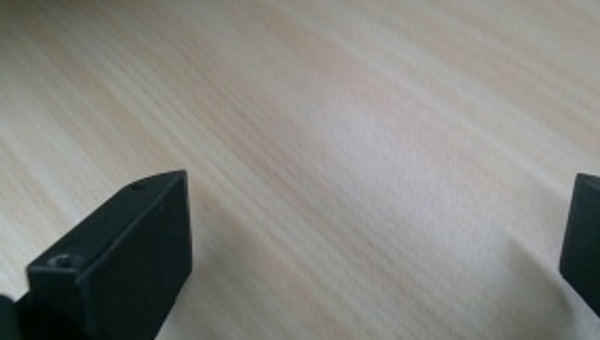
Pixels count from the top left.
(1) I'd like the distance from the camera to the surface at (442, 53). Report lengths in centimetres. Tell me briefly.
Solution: Along the camera's viewing axis, the surface at (442, 53) is 13.3 centimetres out.
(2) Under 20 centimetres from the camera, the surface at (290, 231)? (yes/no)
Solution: yes
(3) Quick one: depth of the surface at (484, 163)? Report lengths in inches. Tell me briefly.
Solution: From the lens, the surface at (484, 163) is about 4.6 inches away.
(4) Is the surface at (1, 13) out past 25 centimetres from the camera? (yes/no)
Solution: no
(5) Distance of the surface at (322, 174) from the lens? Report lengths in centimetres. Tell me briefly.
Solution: The surface at (322, 174) appears at a camera distance of 11.6 centimetres.
